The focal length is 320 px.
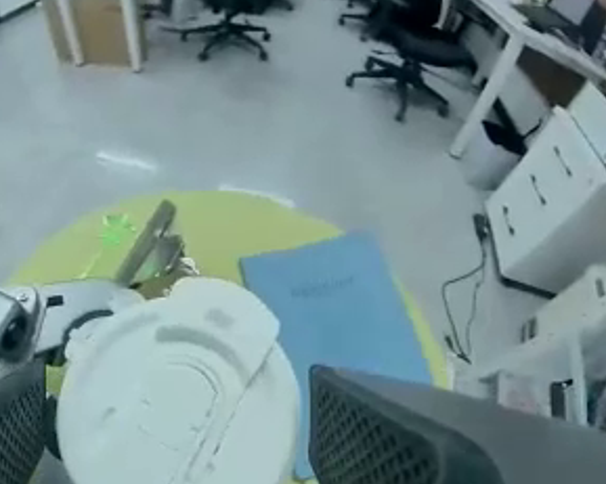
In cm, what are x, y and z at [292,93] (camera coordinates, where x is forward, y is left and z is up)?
(181.0, 2.2, 87.2)

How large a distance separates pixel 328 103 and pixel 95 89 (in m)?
1.401

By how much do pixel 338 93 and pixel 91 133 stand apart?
4.832ft

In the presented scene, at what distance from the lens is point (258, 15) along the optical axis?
8.295 feet

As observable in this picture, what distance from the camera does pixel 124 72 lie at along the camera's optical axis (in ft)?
5.317

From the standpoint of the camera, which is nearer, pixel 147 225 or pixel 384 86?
pixel 147 225

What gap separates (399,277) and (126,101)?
1.597 m

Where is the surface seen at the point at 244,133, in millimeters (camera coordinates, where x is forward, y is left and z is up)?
(1501, 266, 536)

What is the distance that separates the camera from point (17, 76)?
1.396 meters

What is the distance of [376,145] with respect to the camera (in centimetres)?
168.4

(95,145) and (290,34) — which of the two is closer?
(95,145)

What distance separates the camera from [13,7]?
196.0 centimetres

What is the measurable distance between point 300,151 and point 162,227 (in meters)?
1.269

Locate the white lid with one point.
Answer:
(179,411)

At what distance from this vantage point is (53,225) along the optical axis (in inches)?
37.40

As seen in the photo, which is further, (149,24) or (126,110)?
(149,24)

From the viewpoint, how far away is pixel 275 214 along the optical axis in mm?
394

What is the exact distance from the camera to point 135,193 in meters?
1.138
